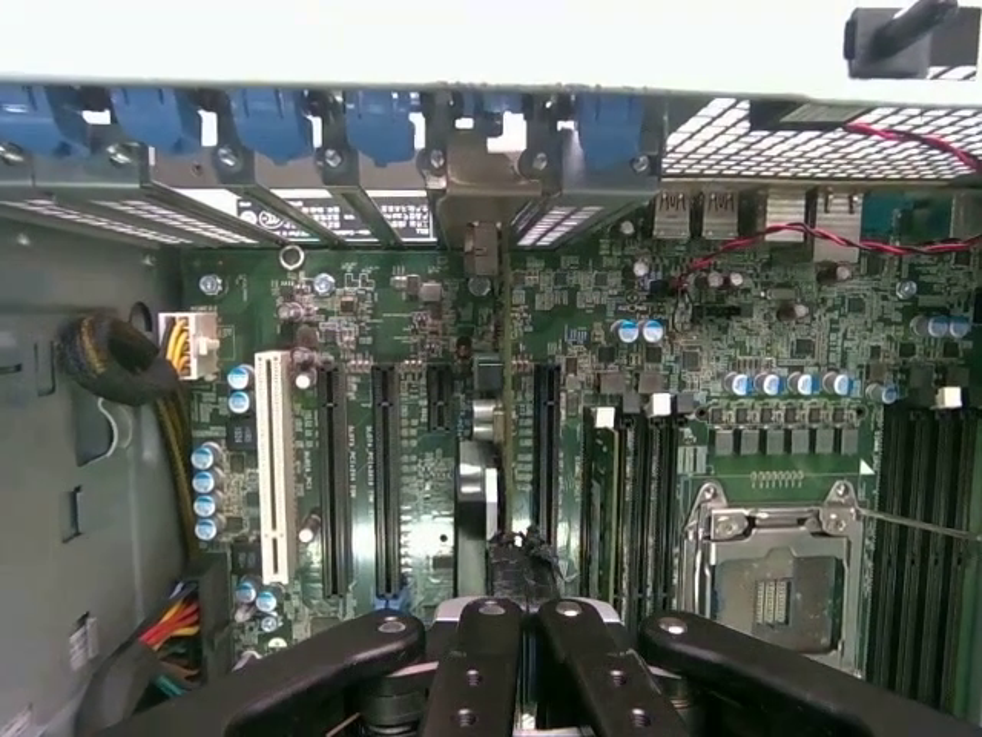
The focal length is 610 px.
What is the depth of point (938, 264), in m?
0.240
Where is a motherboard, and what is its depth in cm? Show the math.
Position in the image: (683, 418)
Endpoints: (192, 416), (893, 436)
Apparent span = sqrt((893 - 192)^2 + (436 - 416)^2) = 701 px
Physical span: about 27.7 cm
Distance = focal length * physical span / apparent span = 610 * 27.7 / 701 = 24.1 cm
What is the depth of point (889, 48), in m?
0.081
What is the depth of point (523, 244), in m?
0.213
